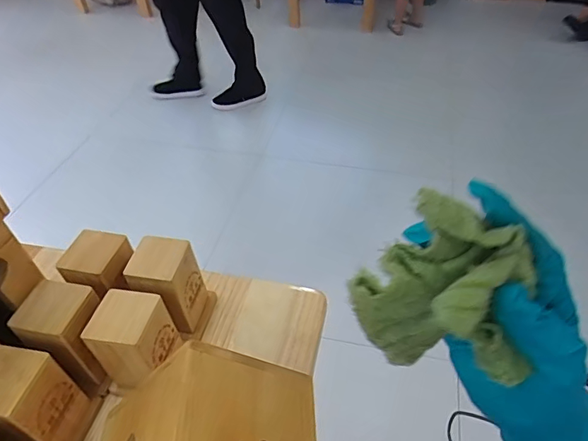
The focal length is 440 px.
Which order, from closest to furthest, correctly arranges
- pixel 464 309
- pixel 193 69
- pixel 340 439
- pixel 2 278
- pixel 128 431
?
pixel 464 309 → pixel 128 431 → pixel 2 278 → pixel 340 439 → pixel 193 69

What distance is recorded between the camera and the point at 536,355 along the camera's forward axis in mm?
210

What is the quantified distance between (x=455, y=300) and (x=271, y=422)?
4.94 inches

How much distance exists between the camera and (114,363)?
335 millimetres

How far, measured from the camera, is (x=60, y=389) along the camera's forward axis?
319 millimetres

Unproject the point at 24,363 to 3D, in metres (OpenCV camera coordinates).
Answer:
(-0.178, 0.095, 0.300)

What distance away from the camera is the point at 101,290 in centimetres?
35.9

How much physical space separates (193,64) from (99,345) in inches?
78.54

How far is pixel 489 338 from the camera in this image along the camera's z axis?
20.5 centimetres

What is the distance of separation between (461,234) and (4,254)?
0.311 m

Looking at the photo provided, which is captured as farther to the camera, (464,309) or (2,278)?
(2,278)

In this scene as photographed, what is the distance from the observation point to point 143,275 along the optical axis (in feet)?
1.146

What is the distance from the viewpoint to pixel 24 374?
296 mm

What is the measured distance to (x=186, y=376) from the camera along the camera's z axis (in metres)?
0.222

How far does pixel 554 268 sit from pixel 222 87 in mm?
2123

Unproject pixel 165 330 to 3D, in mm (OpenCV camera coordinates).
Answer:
(-100, 86, 347)

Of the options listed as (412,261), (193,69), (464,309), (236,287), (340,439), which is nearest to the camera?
(464,309)

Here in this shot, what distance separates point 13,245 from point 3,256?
0.012 meters

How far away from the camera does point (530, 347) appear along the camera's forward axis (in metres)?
0.208

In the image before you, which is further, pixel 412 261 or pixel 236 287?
pixel 236 287

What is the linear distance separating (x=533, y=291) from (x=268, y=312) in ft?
0.834

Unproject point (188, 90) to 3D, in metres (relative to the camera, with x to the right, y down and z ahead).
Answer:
(-0.510, -0.632, 2.155)

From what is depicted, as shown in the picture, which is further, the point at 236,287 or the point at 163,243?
the point at 236,287
